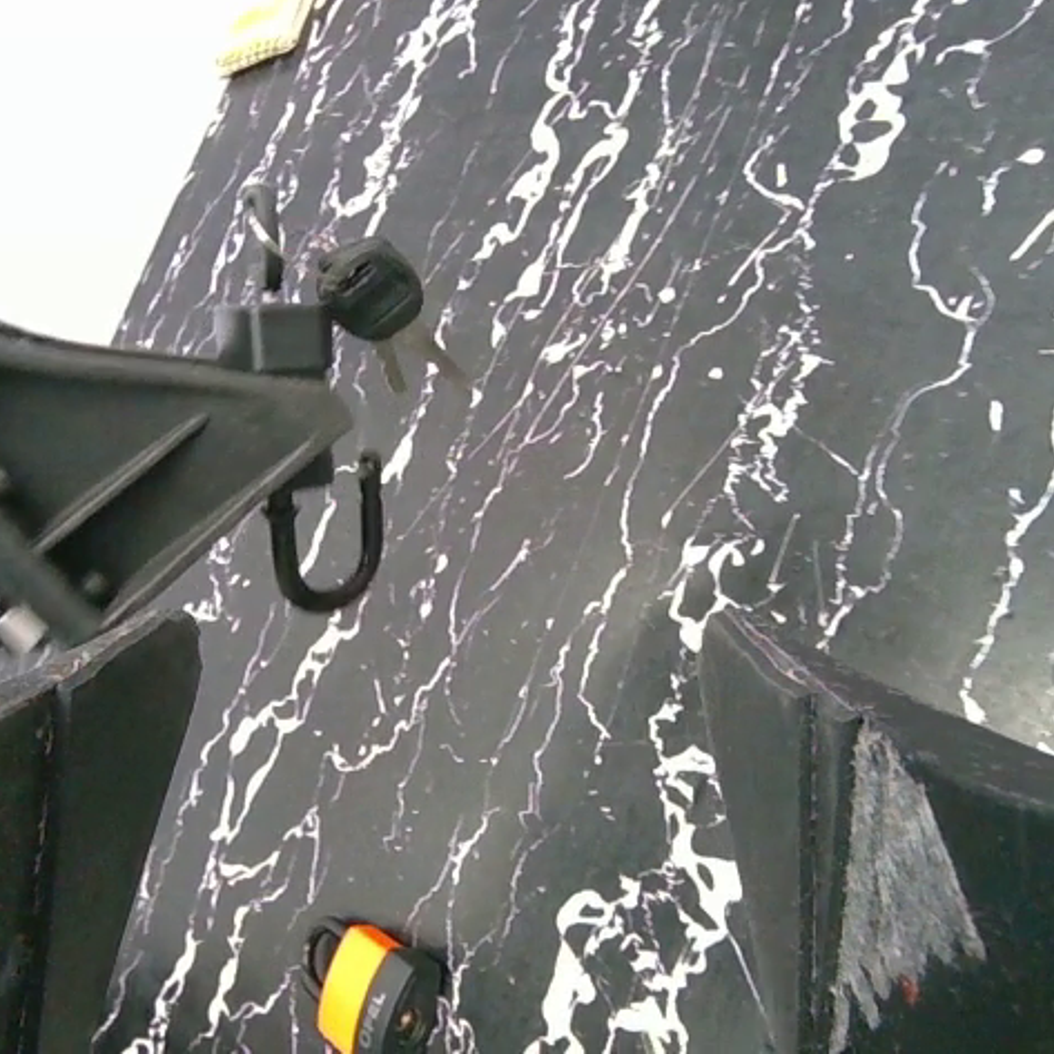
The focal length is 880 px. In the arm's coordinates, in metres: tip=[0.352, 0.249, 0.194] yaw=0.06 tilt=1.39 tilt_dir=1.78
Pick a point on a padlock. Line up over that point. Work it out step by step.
Padlock: at (371, 986)
Where the gripper would land: (808, 772)
Offset right in the image ≈ -0.167 m
Offset up in the image ≈ -0.060 m
Image right, in the arm's axes = (cos(yaw), sin(yaw)) = (cos(0.06), sin(0.06)) = (0.998, 0.060)
Image up, in the arm's axes = (-sin(yaw), cos(yaw)) = (-0.060, 0.998)
Move = offset right · image right + offset up · image up = -0.167 · (0.998, 0.060) + (-0.060) · (-0.060, 0.998) = (-0.163, -0.070) m
Goal = tip + move = (0.352, 0.249) + (-0.163, -0.070) = (0.189, 0.179) m
Distance to move = √((-0.163)² + (-0.070)²) = 0.177 m
Lined up before moving (within 0.02 m)? 0.177 ≥ 0.02, so no
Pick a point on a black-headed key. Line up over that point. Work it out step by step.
Black-headed key: at (371, 286)
Where the gripper would land: (808, 772)
Offset right in the image ≈ -0.045 m
Offset up in the image ≈ 0.113 m
Image right, in the arm's axes = (cos(yaw), sin(yaw)) = (cos(0.06), sin(0.06)) = (0.998, 0.060)
Image up, in the arm's axes = (-sin(yaw), cos(yaw)) = (-0.060, 0.998)
Move = offset right · image right + offset up · image up = -0.045 · (0.998, 0.060) + 0.113 · (-0.060, 0.998) = (-0.052, 0.110) m
Goal = tip + move = (0.352, 0.249) + (-0.052, 0.110) = (0.300, 0.359) m
Distance to move = √((-0.052)² + 0.110²) = 0.122 m
Lined up before moving (within 0.02 m)? 0.122 ≥ 0.02, so no
